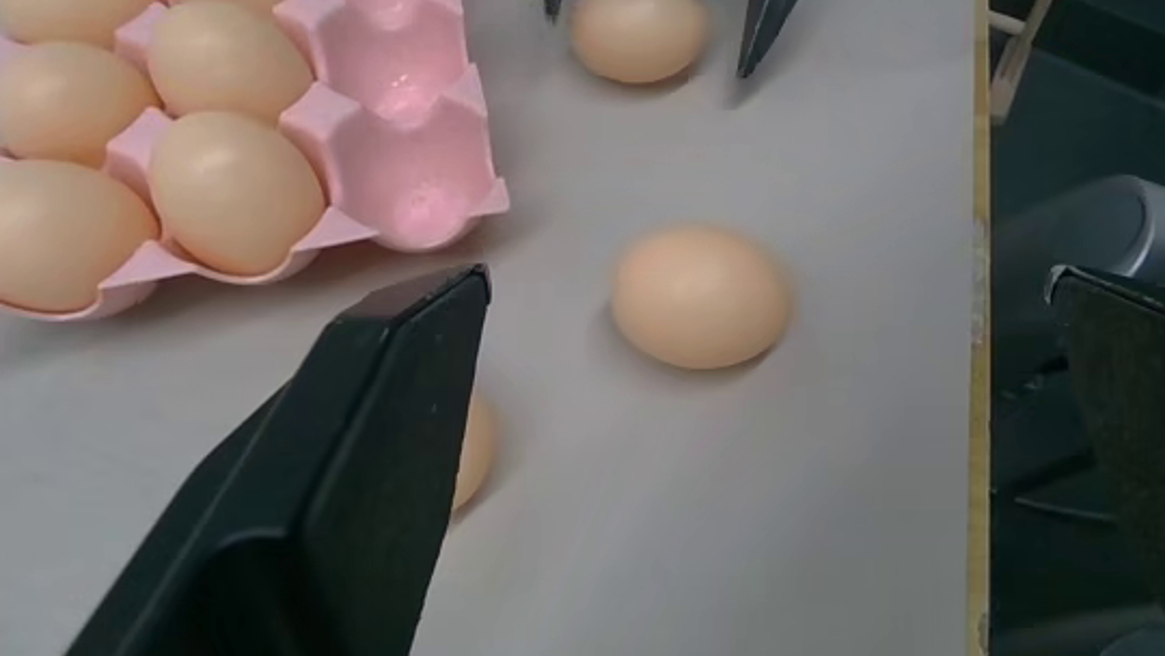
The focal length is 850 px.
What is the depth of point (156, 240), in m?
0.214
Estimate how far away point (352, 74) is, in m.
0.268
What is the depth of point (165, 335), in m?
0.227
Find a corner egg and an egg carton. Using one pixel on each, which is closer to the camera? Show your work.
Corner egg: pixel (74, 225), depth ≈ 20.5 cm
Egg carton: pixel (391, 124), depth ≈ 25.2 cm
Compare the depths: 20.5 < 25.2
Closer to the camera: corner egg
